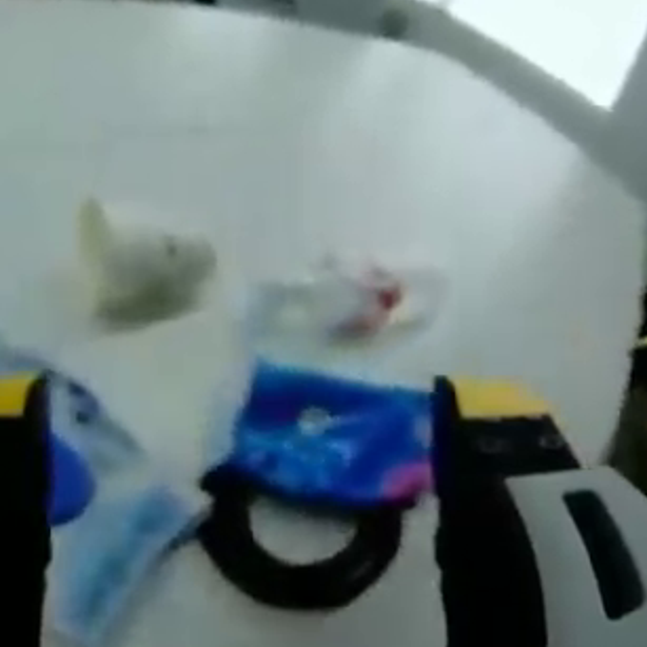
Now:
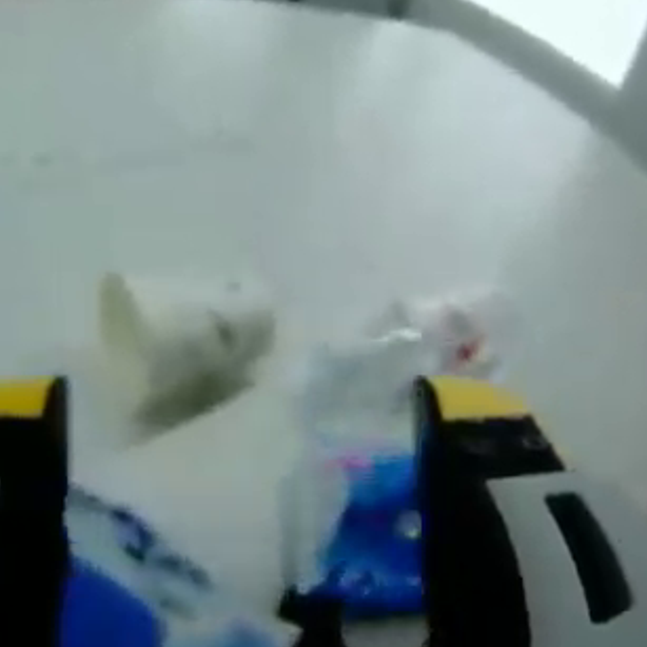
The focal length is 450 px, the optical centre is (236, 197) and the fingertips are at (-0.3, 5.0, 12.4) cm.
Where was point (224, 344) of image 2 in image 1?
[170, 257]
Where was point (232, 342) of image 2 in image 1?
[176, 255]
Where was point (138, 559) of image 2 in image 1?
[83, 423]
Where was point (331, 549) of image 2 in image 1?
[254, 440]
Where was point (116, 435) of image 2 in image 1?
[79, 330]
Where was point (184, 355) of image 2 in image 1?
[137, 265]
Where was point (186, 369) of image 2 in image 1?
[138, 278]
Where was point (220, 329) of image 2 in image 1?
[168, 247]
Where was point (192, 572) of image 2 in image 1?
[124, 437]
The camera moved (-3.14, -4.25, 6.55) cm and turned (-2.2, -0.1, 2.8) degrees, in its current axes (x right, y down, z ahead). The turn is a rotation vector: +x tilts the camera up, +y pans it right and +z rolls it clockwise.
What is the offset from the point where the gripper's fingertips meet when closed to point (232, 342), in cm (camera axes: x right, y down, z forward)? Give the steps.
Match in image 1: (176, 255)
Lens distortion: small
Without the rotation = (176, 255) rotated by (2.2, 0.1, -2.8) degrees = (180, 240)
Parallax in y = 240 − 342 = -102 px
Pixels from centre = 240 − 197 = 43 px
Depth = (focal length × move down − pixels from centre × move ahead) ÷ parallax = (450 × (-4.25) − 43 × 6.55) ÷ (-102) = (-1912.5 − 281.65) ÷ (-102) = -2194.15 ÷ (-102) = 21.5 cm
Right of the camera ≈ -0.2 cm
Down from the camera ≈ 7.2 cm
Offset = (right, down, depth) − fingertips = (-0.2, 7.2, 21.5) − (-0.3, 5.0, 12.4) = (0.1, 2.2, 9.1) cm
If I closed now, would that point be between the fingertips? no
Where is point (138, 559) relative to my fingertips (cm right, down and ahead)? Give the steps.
Match in image 1: (83, 423)
Lens distortion: too large to triangulate
Estimated depth ≈ 14.4 cm
Right of the camera ≈ -4.3 cm
Down from the camera ≈ 15.7 cm
Offset = (right, down, depth) − fingertips = (-4.3, 15.7, 14.4) − (-0.3, 5.0, 12.4) = (-4.0, 10.7, 2.0) cm
If I closed now, would that point be between the fingertips? no
